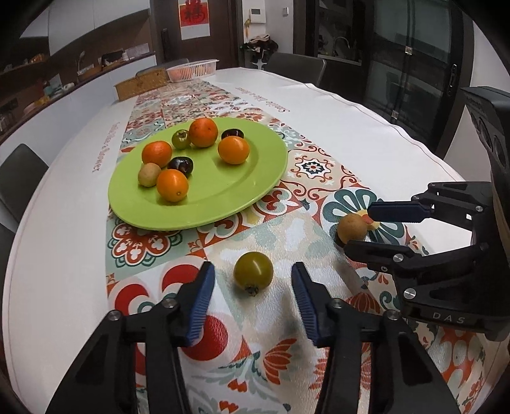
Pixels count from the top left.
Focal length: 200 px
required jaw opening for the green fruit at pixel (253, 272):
26 millimeters
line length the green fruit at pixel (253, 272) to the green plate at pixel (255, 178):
100 millimeters
